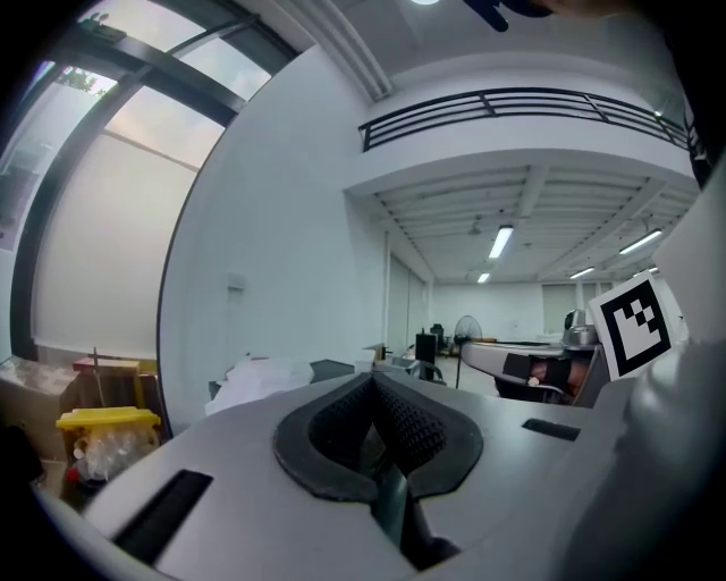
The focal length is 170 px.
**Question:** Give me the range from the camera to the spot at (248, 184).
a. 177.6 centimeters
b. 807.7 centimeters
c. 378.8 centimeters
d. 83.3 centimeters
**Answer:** d

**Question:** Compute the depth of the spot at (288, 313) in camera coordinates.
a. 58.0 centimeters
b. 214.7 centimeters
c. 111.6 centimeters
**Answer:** c

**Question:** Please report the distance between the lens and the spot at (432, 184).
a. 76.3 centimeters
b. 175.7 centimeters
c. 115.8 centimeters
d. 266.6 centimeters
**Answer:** b

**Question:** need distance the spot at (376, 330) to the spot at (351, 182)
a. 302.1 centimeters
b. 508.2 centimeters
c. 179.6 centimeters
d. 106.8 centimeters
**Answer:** c

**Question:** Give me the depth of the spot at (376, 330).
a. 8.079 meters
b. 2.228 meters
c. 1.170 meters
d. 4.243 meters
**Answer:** b

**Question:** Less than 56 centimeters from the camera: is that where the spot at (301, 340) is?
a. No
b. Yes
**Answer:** a

